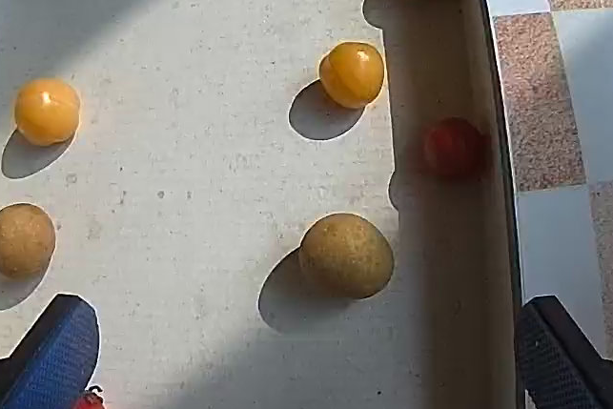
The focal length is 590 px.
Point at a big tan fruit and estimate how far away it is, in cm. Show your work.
Pixel: (345, 255)
Endpoints: (315, 222), (379, 291)
Span in the image = sqrt((379 - 315)^2 + (291 - 222)^2) = 94 px
True span: about 2.7 cm
Depth = focal length * true span / span in the image = 590 * 2.7 / 94 = 16.9 cm
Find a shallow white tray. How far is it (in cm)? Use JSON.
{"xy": [481, 81], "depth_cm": 17.9}
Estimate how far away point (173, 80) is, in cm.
21.3
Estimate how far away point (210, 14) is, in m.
0.220
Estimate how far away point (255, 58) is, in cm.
21.1
